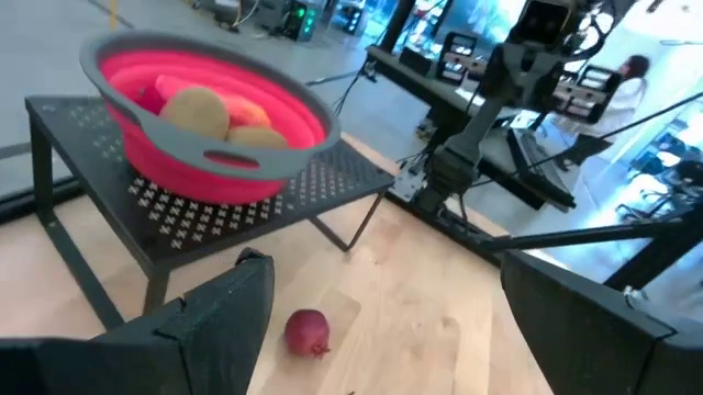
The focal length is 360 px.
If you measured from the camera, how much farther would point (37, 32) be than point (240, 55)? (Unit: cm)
200.9 cm
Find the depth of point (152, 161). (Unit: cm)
24.8 cm
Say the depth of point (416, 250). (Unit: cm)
61.4 cm
